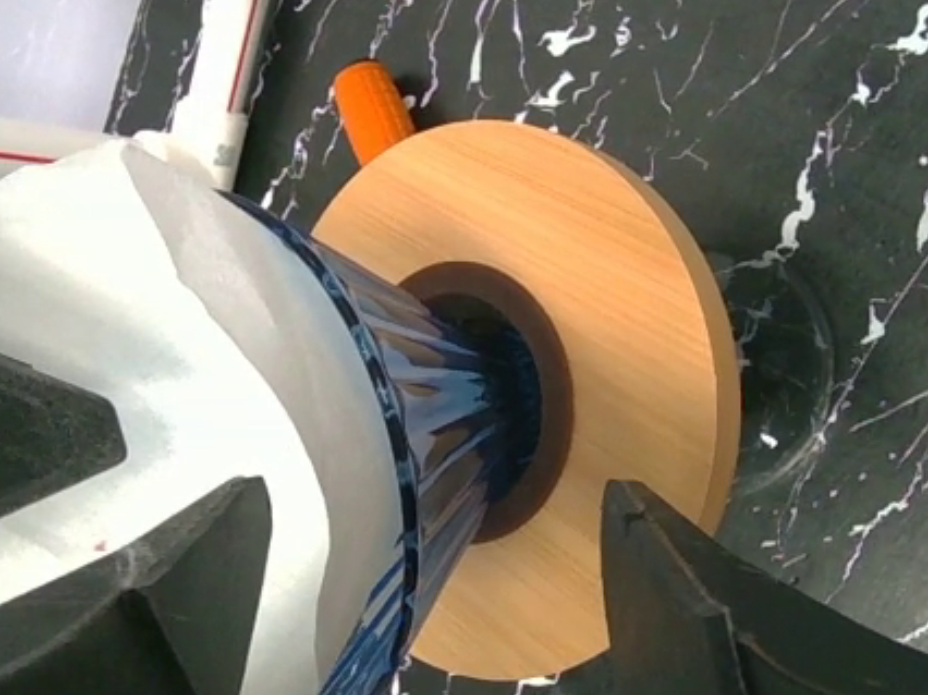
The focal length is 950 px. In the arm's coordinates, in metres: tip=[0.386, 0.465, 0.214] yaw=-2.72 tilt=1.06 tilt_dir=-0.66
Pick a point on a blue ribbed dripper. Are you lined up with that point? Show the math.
Blue ribbed dripper: at (452, 375)
Spot straight below the gripper: (426, 498)
Offset right in the picture ~ -0.009 m (measured parallel to the ground, though from here the point appears right of the landing spot)
Offset up in the picture ~ 0.019 m
Picture right, in the arm's axes = (cos(yaw), sin(yaw)) = (cos(-2.72), sin(-2.72)) = (-0.912, -0.409)
Picture up, in the arm's axes = (-sin(yaw), cos(yaw)) = (0.409, -0.912)
Move = offset right * picture right + offset up * picture up = -0.009 * (-0.912, -0.409) + 0.019 * (0.409, -0.912) = (0.016, -0.014) m
Goal = tip + move = (0.386, 0.465) + (0.016, -0.014) = (0.402, 0.451) m
Distance to move = sqrt(0.016**2 + (-0.014)**2) = 0.021 m
Lined up (within 0.02 m)? 0.021 >= 0.02, so no
